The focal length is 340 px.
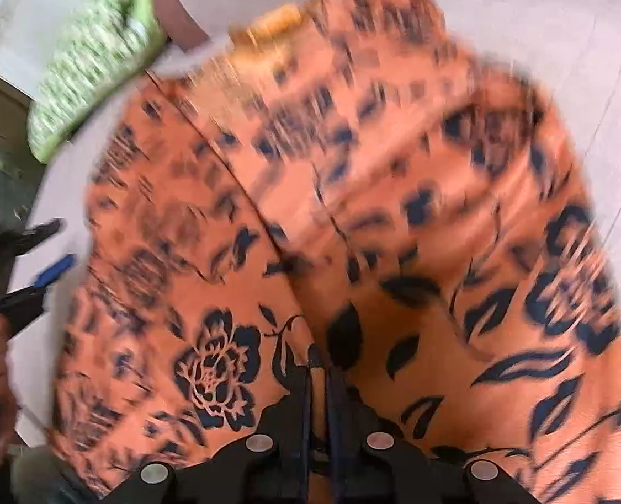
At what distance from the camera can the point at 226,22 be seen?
440 mm

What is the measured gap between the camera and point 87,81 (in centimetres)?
48.3

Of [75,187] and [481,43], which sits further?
[75,187]

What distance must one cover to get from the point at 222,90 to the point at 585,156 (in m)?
0.309

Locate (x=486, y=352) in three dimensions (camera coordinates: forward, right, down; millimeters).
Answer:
(127, 76, 42)

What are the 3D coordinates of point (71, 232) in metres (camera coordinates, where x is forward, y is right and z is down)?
(0.417, -0.360, -0.038)

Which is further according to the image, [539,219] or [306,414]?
[539,219]

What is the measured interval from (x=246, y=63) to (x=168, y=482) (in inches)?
13.58

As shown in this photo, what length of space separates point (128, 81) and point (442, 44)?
58.2cm

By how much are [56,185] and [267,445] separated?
765 mm

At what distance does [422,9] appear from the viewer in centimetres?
20.6

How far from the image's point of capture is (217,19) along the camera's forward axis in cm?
43.5

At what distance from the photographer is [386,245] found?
172 millimetres

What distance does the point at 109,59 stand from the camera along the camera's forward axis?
0.455 metres

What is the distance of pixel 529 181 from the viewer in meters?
0.144

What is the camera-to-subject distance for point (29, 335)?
405 millimetres

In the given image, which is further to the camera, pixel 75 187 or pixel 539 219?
pixel 75 187

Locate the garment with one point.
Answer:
(361, 185)
